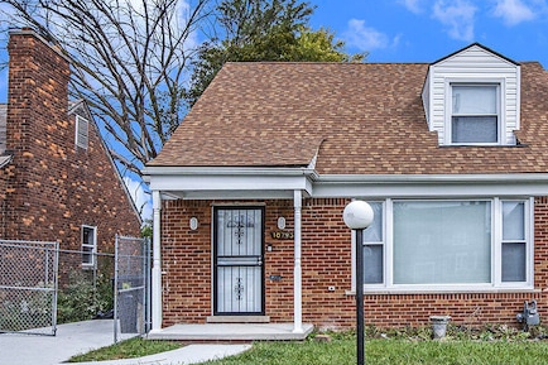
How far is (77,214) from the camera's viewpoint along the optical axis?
1871cm

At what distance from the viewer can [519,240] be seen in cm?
1269

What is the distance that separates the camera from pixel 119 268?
508 inches

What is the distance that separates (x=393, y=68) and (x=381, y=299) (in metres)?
5.62

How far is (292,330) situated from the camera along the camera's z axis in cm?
1225

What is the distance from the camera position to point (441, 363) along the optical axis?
9058 millimetres

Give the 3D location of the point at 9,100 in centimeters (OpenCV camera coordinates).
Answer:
(-534, -169, 1651)

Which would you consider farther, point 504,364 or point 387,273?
point 387,273

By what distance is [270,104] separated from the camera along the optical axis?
15.1 metres

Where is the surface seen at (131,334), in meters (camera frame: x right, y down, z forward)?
(-2.43, 2.66, 13.78)

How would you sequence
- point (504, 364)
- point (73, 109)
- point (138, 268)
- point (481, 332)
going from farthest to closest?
point (73, 109) → point (138, 268) → point (481, 332) → point (504, 364)

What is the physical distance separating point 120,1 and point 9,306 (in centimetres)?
1333

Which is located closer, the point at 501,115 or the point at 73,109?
the point at 501,115

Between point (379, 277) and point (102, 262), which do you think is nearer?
point (379, 277)

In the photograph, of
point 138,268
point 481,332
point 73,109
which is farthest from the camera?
point 73,109

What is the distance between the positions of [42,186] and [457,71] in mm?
9155

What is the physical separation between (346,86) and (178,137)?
3.89 meters

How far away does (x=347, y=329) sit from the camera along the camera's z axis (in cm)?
1274

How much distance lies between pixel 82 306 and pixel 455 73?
935cm

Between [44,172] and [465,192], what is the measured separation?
9236 mm

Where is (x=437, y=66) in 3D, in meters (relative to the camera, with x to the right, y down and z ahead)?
(3.00, -2.13, 13.56)

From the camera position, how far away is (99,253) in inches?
757

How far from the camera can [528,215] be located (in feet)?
41.4
